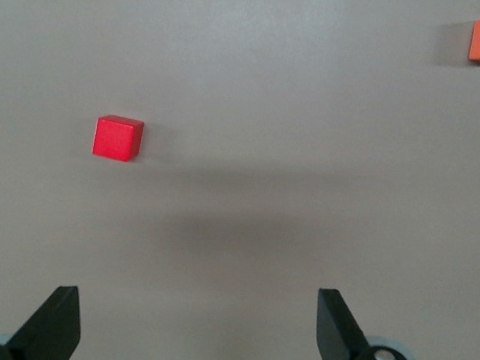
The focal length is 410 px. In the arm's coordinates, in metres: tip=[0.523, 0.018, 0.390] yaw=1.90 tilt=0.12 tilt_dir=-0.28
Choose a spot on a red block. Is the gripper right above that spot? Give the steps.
Red block: at (118, 138)
Going straight down, the gripper lands at: (237, 135)
Error right in the picture ≈ -0.149 m
Error up in the picture ≈ 0.007 m
Picture right, in the arm's axes = (cos(yaw), sin(yaw)) = (cos(1.90), sin(1.90)) = (-0.323, 0.946)
Picture up, in the arm's axes = (-sin(yaw), cos(yaw)) = (-0.946, -0.323)
Move = error right × picture right + error up × picture up = -0.149 × (-0.323, 0.946) + 0.007 × (-0.946, -0.323) = (0.042, -0.143) m
Goal = tip + move = (0.523, 0.018) + (0.042, -0.143) = (0.565, -0.125) m
Length of the move = √(0.042² + (-0.143)²) = 0.149 m
Lined up (within 0.02 m)? 0.149 ≥ 0.02, so no
